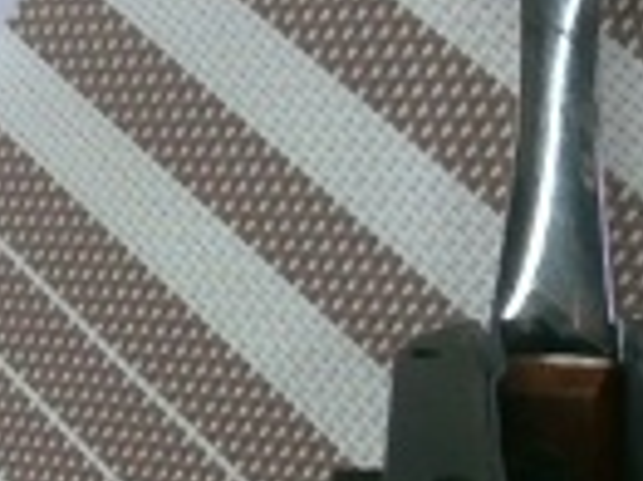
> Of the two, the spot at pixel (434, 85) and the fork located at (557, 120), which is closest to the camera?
The fork located at (557, 120)
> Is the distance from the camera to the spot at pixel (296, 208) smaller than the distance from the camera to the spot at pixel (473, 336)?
No
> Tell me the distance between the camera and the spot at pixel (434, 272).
Approx. 12.5 centimeters
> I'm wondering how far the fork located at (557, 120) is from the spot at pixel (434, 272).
Approx. 2.8 centimeters
